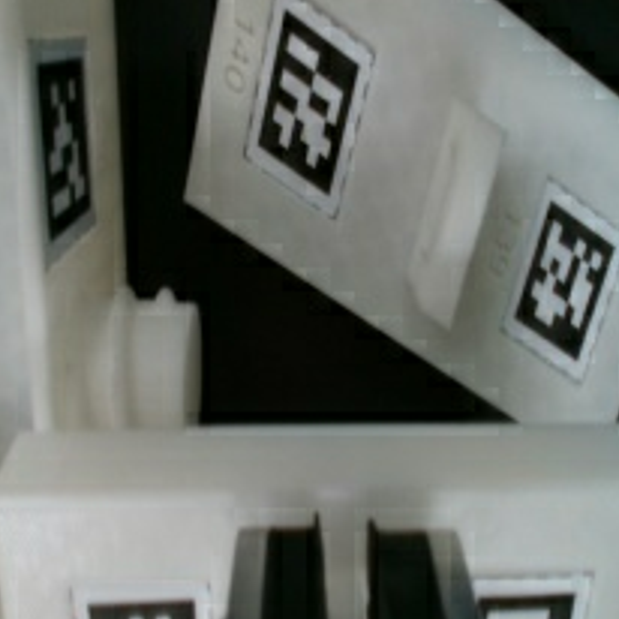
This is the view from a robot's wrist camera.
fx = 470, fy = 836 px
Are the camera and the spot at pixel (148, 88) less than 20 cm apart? yep
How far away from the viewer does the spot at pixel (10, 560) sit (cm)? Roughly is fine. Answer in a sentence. The spot at pixel (10, 560) sits 7 cm from the camera.
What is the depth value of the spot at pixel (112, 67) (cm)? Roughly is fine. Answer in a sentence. The camera sees the spot at pixel (112, 67) at a depth of 12 cm.
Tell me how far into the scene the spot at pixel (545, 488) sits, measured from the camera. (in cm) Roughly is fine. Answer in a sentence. The distance from the camera to the spot at pixel (545, 488) is 8 cm.
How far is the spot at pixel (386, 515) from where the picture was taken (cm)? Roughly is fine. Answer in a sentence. The camera sees the spot at pixel (386, 515) at a depth of 7 cm.
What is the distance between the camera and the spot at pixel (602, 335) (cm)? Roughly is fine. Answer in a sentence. The camera depth at the spot at pixel (602, 335) is 13 cm.
